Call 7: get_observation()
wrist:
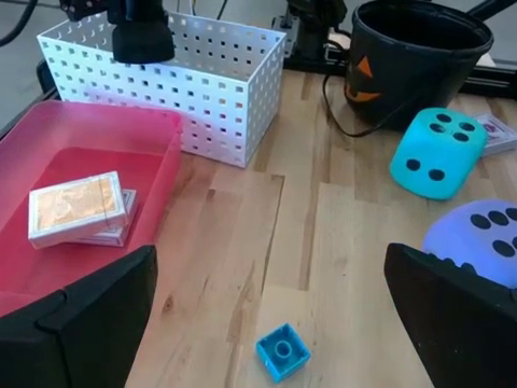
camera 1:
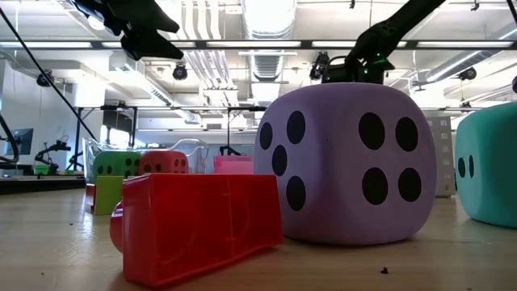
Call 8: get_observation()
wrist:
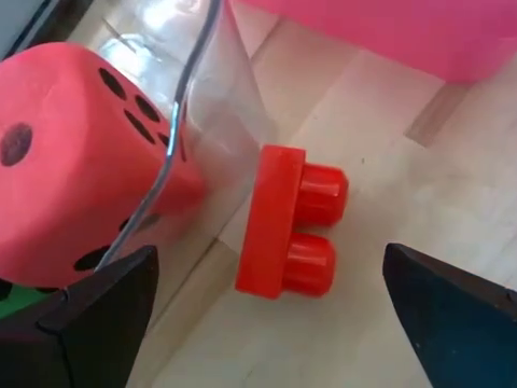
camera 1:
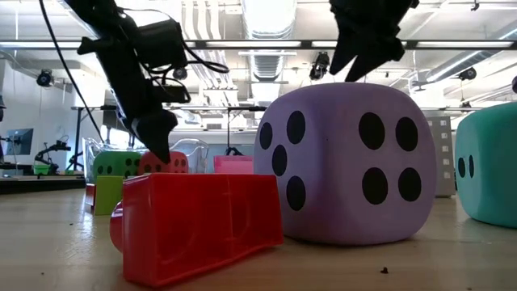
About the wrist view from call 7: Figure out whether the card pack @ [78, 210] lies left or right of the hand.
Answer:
Left.
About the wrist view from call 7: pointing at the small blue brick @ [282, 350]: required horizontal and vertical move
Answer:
Right 23 mm, down 160 mm.
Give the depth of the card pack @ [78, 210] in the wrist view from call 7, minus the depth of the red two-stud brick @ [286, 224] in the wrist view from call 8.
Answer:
203 mm.
